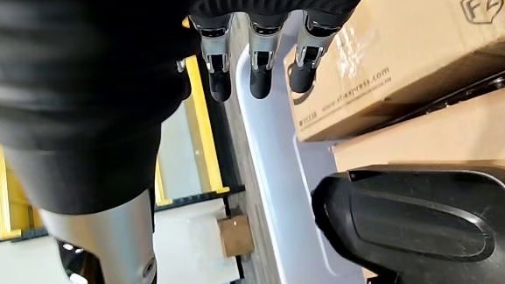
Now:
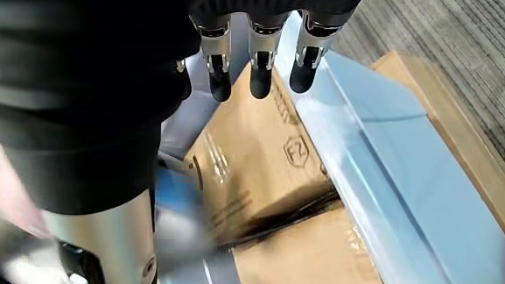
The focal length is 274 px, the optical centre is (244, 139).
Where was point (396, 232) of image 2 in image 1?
out of view
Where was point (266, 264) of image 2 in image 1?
[383, 155]
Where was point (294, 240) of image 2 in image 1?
[431, 128]
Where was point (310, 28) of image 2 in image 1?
on the gripper
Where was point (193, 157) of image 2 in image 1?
hidden
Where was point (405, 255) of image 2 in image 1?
out of view
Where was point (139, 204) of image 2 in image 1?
on the gripper
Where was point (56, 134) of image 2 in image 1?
on the gripper
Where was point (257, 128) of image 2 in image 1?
out of view
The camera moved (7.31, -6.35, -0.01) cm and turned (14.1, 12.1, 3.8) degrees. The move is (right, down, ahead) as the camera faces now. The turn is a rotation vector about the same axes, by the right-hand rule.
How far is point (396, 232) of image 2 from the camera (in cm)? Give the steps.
In image 1: out of view, so can't triangulate
Depth by eye ≈ 14.4 cm
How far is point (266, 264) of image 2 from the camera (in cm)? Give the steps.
In image 1: (383, 155)
Lens distortion: small
Without the rotation = (383, 155) rotated by (-14.1, -12.1, -3.8) degrees = (323, 214)
Parallax in x = 323 - 266 = 57 px
Pixels from centre = 323 - 244 = 79 px
Depth = (focal length × move right - pixels from centre × move ahead) / parallax = (274 × 7.31 - 79 × (-0.01)) / 57 = (2002.94 - (-0.79)) / 57 = 2003.73 / 57 = 35.2 cm
